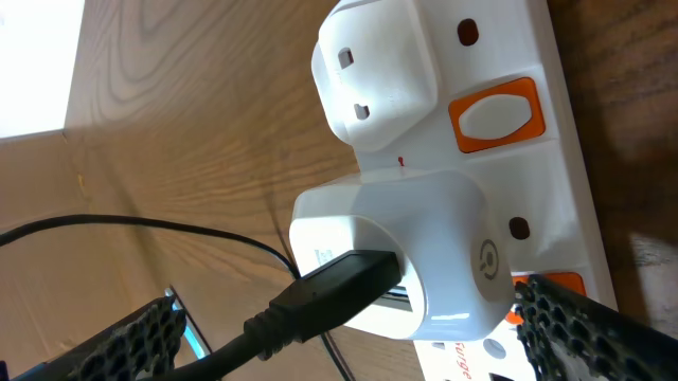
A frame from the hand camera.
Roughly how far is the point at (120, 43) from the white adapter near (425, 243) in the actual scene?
Approximately 420 mm.
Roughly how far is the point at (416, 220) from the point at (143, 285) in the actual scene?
Approximately 841 mm.
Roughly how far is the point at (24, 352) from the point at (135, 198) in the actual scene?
Approximately 761 mm.
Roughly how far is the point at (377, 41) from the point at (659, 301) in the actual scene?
Approximately 112 mm.
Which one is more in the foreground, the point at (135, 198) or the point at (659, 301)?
The point at (659, 301).
